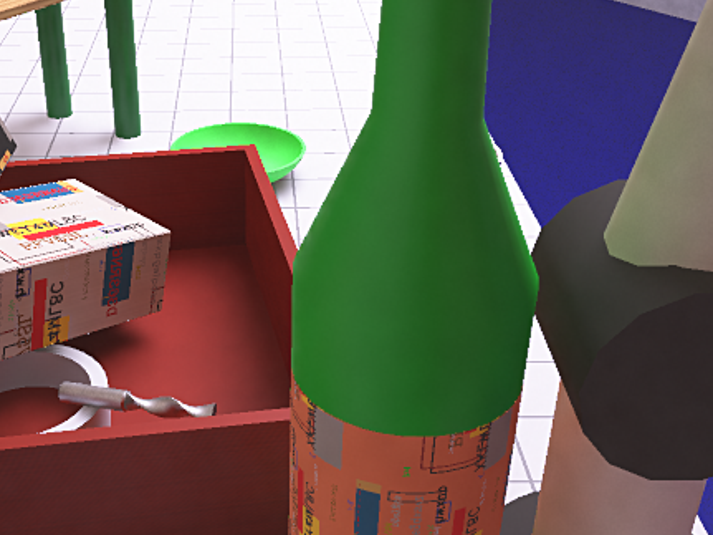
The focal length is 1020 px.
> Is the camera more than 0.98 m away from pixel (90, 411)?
No
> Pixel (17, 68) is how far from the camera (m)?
Approximately 1.040 m
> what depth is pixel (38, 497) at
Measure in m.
Approximately 0.420 m
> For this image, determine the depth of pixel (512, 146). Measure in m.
Approximately 2.871 m
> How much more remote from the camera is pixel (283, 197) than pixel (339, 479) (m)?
Approximately 0.469 m
